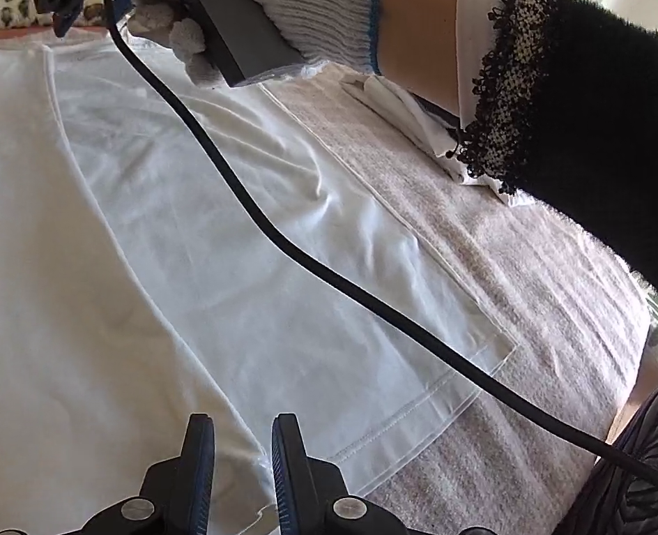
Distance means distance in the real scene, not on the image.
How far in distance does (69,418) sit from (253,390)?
0.224ft

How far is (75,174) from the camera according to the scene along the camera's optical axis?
0.619ft

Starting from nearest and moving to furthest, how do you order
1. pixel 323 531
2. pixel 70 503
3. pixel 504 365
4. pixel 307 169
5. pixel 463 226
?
pixel 323 531 < pixel 70 503 < pixel 504 365 < pixel 307 169 < pixel 463 226

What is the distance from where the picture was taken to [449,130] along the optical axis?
39.1 cm

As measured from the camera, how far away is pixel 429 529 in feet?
0.48

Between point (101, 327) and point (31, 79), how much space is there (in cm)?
23.0

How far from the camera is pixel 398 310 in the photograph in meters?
0.22

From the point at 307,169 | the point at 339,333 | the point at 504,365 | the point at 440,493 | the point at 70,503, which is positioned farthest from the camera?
the point at 307,169

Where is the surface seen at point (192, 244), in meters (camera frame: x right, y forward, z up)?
(-0.063, 0.191, 0.011)

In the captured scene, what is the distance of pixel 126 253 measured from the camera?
0.557ft

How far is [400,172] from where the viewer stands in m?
0.35

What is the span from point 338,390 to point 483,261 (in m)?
0.18

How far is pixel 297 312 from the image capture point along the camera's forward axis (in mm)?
191

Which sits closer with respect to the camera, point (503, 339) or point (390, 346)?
point (390, 346)

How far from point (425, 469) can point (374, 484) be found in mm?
29

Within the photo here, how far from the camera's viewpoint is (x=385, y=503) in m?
0.15

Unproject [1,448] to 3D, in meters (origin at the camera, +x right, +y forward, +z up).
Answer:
(-0.099, 0.094, -0.055)

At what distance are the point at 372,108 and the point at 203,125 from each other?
22.8 cm

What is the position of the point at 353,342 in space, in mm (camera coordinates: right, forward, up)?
(12, 193, -34)

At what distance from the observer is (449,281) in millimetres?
266

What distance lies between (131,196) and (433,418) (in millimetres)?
180

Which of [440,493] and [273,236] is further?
[273,236]

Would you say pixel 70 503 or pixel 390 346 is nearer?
pixel 70 503
